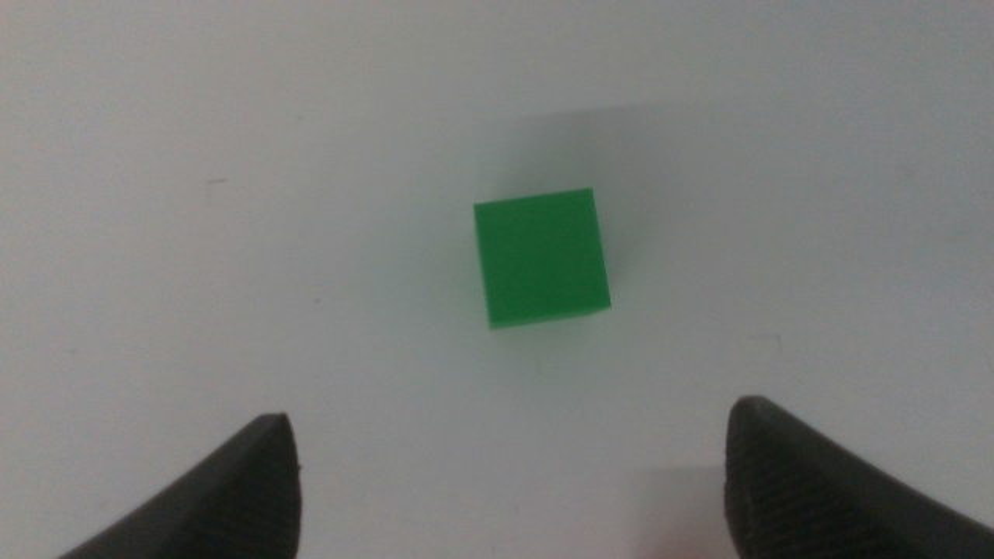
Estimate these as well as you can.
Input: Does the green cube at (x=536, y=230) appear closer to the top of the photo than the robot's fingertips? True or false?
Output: true
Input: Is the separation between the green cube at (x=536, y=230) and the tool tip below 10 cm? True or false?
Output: false
